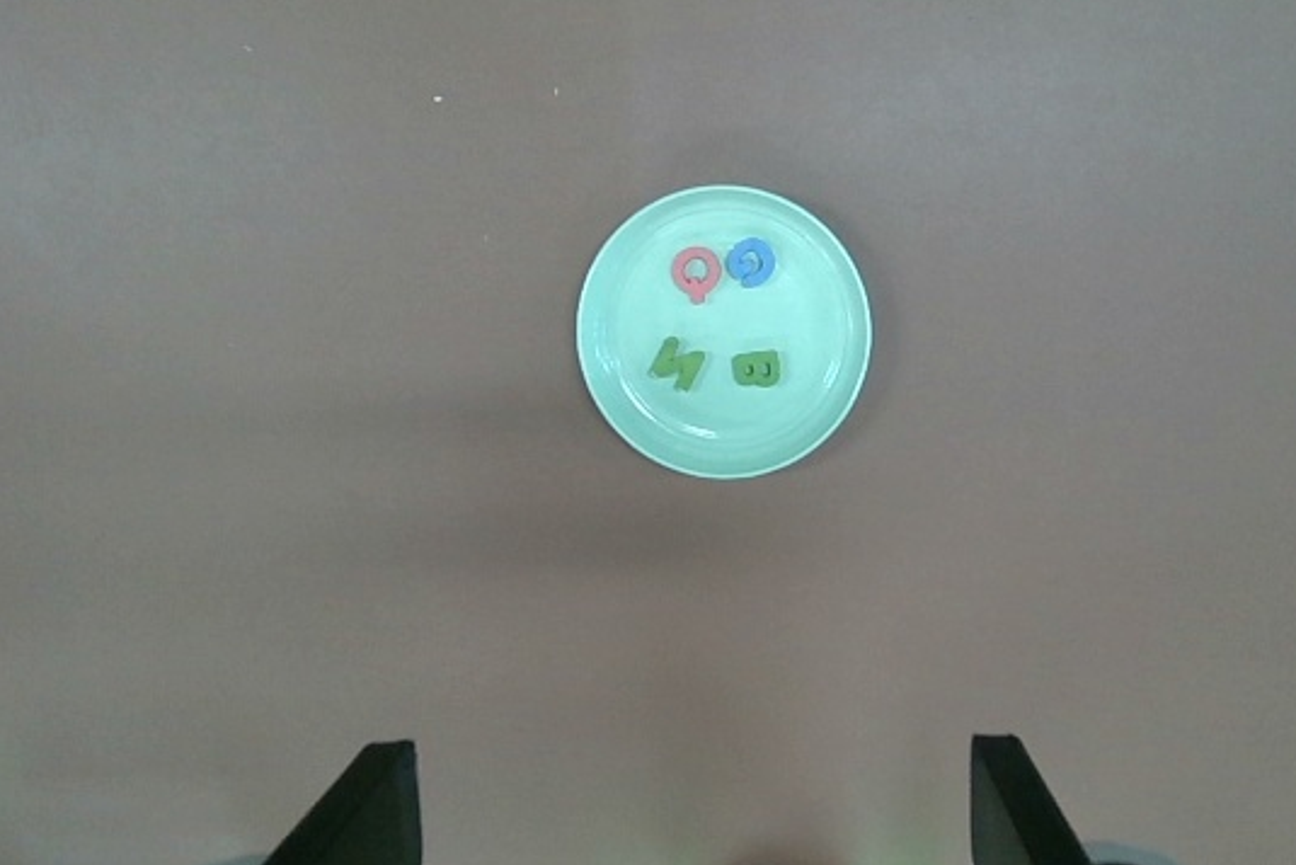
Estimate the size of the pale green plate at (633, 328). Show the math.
Actual size ~ 19.9 cm
Edge pixels: (577, 333), (870, 333)
Size in pixels = 870 - 577 = 293 px
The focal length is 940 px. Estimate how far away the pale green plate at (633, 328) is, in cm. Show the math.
Depth = focal length * actual size / size in pixels = 940 * 19.9 / 293 = 63.8 cm
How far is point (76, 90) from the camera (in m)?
0.647
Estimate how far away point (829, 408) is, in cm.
64.4
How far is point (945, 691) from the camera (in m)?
0.699
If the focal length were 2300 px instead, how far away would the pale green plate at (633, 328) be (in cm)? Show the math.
Depth = focal length * actual size / size in pixels = 2300 * 19.9 / 293 = 156.2 cm
